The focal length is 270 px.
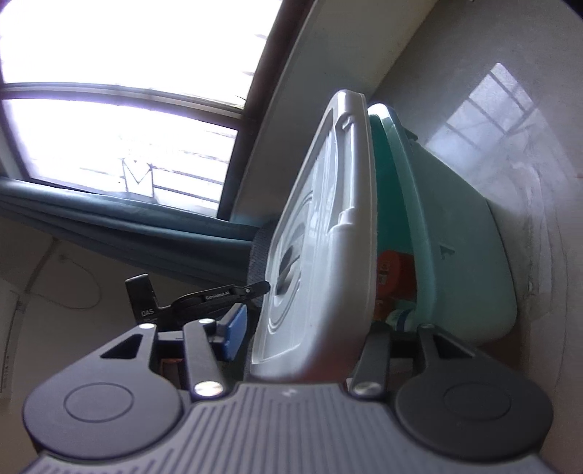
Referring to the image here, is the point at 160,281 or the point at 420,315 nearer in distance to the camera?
the point at 420,315

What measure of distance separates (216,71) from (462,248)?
0.885m

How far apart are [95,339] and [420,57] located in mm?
2016

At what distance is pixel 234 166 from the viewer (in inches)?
39.97

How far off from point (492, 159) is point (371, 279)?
289mm

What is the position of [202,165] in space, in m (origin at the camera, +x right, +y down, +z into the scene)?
(-0.386, -0.347, 1.091)

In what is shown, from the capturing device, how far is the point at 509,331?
186 millimetres

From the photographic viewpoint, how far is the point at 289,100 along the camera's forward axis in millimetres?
668

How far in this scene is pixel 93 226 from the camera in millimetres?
967

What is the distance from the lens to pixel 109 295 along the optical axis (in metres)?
1.466

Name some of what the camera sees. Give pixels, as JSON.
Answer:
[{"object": "white lid", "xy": [328, 237]}, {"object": "teal bin", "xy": [455, 237]}]

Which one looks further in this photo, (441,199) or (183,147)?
(183,147)

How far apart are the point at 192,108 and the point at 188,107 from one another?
0.018 meters

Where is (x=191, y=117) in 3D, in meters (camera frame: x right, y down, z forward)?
(-0.349, -0.446, 0.822)

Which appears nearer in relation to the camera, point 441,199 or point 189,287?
point 441,199

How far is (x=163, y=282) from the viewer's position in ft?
5.362

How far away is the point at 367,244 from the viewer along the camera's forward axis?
0.099 metres

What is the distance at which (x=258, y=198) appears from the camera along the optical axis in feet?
3.371
